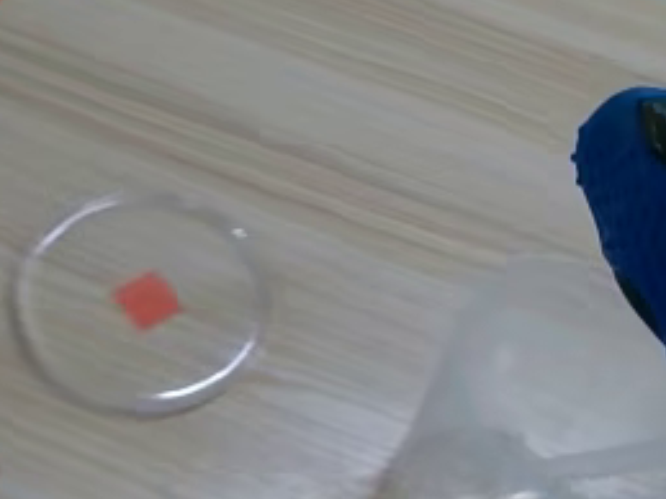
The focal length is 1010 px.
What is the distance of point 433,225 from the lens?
427 millimetres

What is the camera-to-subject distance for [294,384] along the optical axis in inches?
14.60

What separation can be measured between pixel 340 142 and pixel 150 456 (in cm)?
16.5

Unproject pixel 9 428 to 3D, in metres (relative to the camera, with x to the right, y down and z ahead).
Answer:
(-0.107, 0.059, 0.339)

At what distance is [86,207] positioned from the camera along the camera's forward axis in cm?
39.6

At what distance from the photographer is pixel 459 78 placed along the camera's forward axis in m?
0.48

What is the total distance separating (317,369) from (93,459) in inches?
3.36

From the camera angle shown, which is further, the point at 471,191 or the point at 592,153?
the point at 471,191

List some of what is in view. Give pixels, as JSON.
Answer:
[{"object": "clear plastic cup", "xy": [556, 438]}]

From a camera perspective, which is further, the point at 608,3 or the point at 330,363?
the point at 608,3

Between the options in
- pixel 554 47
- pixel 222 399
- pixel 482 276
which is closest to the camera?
pixel 222 399

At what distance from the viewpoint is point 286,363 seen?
37.5 cm

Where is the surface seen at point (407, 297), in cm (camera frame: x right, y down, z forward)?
(2.9, 1.8, 40.3)

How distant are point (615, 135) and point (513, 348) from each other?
0.609 ft

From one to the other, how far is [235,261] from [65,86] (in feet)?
0.37

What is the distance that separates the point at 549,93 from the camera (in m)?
0.49

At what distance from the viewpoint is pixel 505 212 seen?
1.440 feet

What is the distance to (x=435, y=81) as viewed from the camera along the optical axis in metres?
0.48
